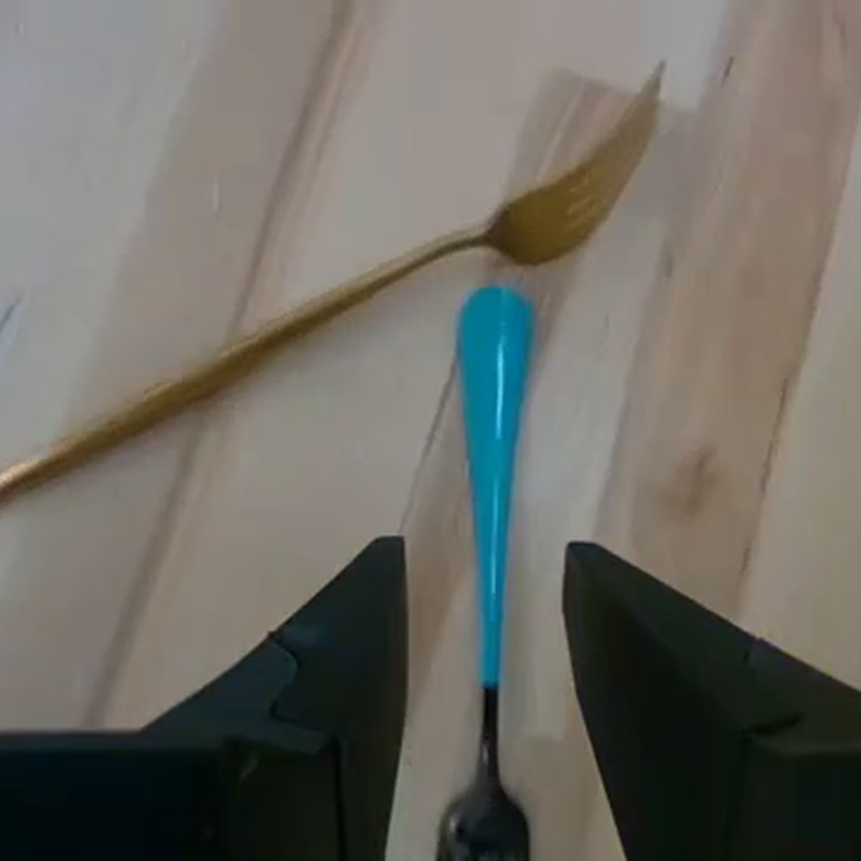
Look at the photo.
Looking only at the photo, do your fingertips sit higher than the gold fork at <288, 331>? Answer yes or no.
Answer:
no
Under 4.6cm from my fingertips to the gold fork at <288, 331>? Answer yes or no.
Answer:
no
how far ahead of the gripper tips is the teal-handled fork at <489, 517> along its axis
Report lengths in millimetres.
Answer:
75
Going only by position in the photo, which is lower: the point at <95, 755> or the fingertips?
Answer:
the point at <95, 755>
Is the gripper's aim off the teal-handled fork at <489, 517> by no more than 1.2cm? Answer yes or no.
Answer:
no
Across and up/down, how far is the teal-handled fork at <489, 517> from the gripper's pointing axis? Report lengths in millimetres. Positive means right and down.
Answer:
7, 27
